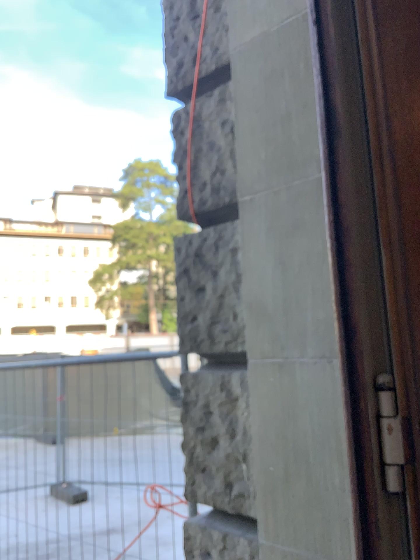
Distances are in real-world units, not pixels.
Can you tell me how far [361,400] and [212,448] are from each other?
0.77 meters

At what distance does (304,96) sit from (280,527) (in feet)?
4.04

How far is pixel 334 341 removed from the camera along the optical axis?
123 centimetres

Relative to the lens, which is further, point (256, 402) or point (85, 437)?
point (85, 437)

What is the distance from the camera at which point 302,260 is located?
4.40ft

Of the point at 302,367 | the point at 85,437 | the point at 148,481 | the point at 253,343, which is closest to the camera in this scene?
the point at 302,367

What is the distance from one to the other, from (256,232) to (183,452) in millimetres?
831

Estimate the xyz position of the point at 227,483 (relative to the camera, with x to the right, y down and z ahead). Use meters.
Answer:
(0.06, 0.69, 1.56)

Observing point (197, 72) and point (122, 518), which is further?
point (122, 518)

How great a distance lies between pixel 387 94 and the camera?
3.39ft

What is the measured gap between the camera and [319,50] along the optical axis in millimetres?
1123

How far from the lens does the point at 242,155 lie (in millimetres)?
1530

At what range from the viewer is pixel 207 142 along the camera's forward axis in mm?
1740

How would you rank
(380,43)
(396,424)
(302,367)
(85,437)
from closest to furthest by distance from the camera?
1. (396,424)
2. (380,43)
3. (302,367)
4. (85,437)

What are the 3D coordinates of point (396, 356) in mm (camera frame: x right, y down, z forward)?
(388, 172, 987)

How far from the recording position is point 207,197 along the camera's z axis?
172 centimetres

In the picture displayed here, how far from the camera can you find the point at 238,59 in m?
1.58

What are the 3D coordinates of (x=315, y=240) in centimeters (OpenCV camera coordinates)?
(29, -9, 132)

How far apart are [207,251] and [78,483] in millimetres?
1489

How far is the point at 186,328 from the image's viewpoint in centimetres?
173

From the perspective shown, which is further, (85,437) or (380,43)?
(85,437)

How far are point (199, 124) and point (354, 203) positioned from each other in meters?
0.89

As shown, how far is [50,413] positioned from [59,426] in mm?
129
